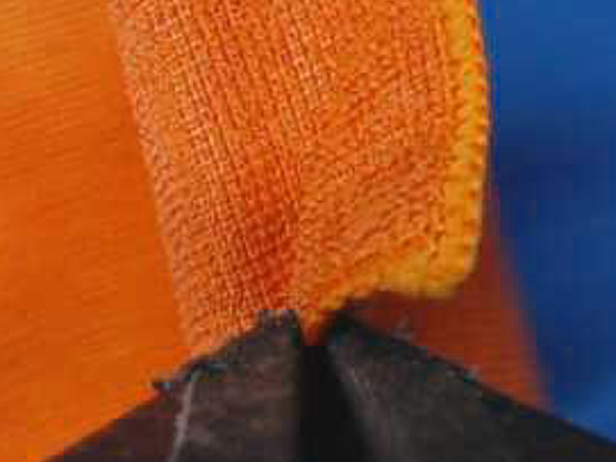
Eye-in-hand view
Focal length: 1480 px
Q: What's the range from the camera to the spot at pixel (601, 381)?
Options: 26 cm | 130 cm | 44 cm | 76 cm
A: 26 cm
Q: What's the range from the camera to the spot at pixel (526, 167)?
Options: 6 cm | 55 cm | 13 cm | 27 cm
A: 27 cm
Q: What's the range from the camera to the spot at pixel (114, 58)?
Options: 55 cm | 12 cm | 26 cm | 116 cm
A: 26 cm
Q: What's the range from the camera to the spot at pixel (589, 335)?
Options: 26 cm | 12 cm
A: 26 cm
